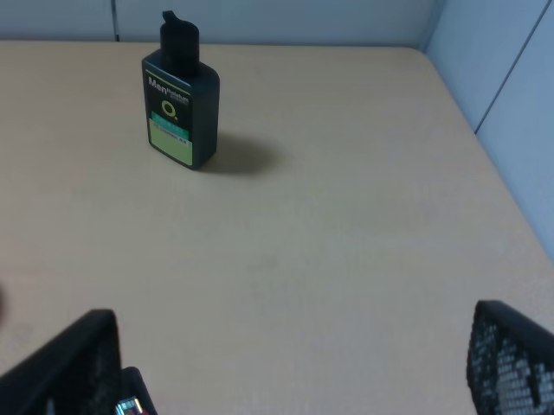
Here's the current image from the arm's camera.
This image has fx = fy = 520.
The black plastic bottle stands 5.8 inches high.
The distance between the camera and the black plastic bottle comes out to 17.4 inches.
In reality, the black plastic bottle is 2.6 inches wide.
